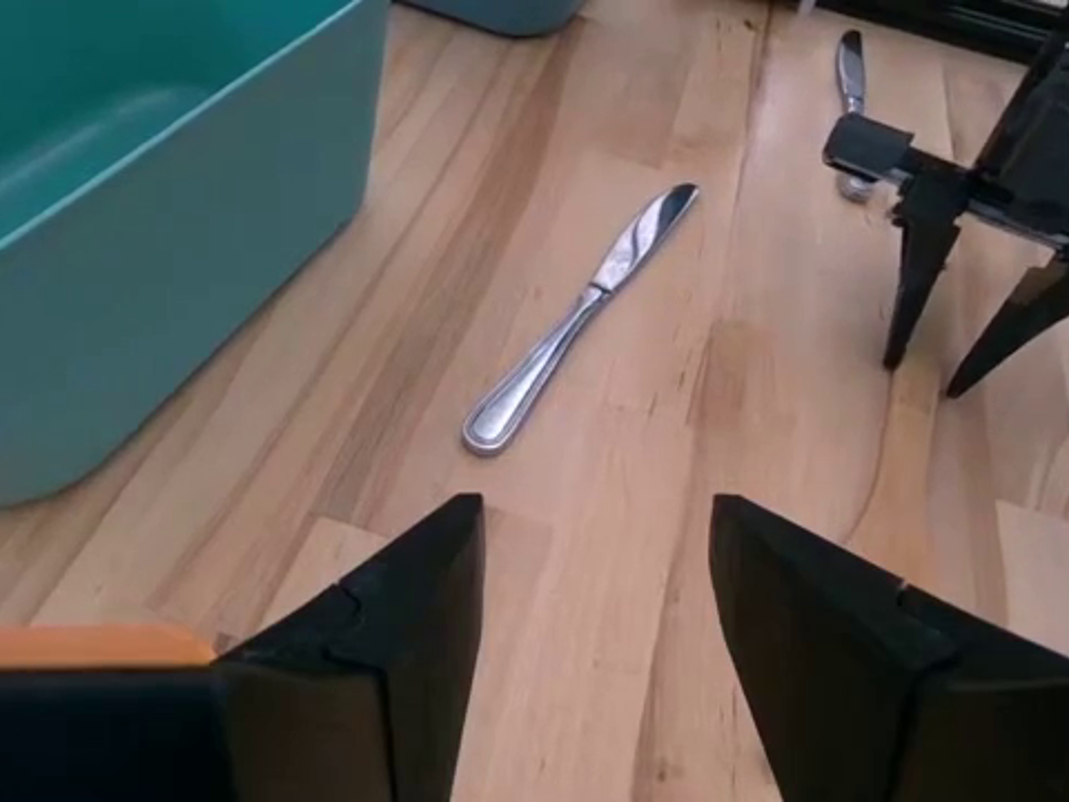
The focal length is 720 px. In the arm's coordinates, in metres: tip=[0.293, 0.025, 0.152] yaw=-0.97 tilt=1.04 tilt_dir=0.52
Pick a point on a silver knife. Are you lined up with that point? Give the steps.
Silver knife: at (497, 415)
Where the gripper would land if it went straight down: (502, 768)
Offset right in the picture ≈ -0.008 m
Offset up in the picture ≈ 0.132 m
Picture right, in the arm's axes = (cos(yaw), sin(yaw)) = (cos(-0.97), sin(-0.97)) = (0.565, -0.825)
Picture up, in the arm's axes = (-sin(yaw), cos(yaw)) = (0.825, 0.565)
Move = offset right × picture right + offset up × picture up = -0.008 × (0.565, -0.825) + 0.132 × (0.825, 0.565) = (0.104, 0.081) m
Goal = tip + move = (0.293, 0.025) + (0.104, 0.081) = (0.397, 0.106) m
Length of the move = √(0.104² + 0.081²) = 0.132 m
Lined up (within 0.02 m)? 0.132 ≥ 0.02, so no
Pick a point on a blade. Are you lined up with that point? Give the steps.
Blade: at (651, 226)
Where the gripper would land if it went straight down: (502, 768)
Offset right in the picture ≈ 0.069 m
Offset up in the picture ≈ 0.261 m
Picture right, in the arm's axes = (cos(yaw), sin(yaw)) = (cos(-0.97), sin(-0.97)) = (0.565, -0.825)
Picture up, in the arm's axes = (-sin(yaw), cos(yaw)) = (0.825, 0.565)
Move = offset right × picture right + offset up × picture up = 0.069 × (0.565, -0.825) + 0.261 × (0.825, 0.565) = (0.254, 0.091) m
Goal = tip + move = (0.293, 0.025) + (0.254, 0.091) = (0.547, 0.116) m
Length of the move = √(0.254² + 0.091²) = 0.270 m
Lined up (within 0.02 m)? 0.270 ≥ 0.02, so no
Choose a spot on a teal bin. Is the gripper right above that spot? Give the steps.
Teal bin: at (136, 223)
Where the gripper would land if it went straight down: (502, 768)
Offset right in the picture ≈ -0.122 m
Offset up in the picture ≈ 0.119 m
Picture right, in the arm's axes = (cos(yaw), sin(yaw)) = (cos(-0.97), sin(-0.97)) = (0.565, -0.825)
Picture up, in the arm's axes = (-sin(yaw), cos(yaw)) = (0.825, 0.565)
Move = offset right × picture right + offset up × picture up = -0.122 × (0.565, -0.825) + 0.119 × (0.825, 0.565) = (0.029, 0.168) m
Goal = tip + move = (0.293, 0.025) + (0.029, 0.168) = (0.322, 0.193) m
Length of the move = √(0.029² + 0.168²) = 0.170 m
Lined up (within 0.02 m)? 0.170 ≥ 0.02, so no
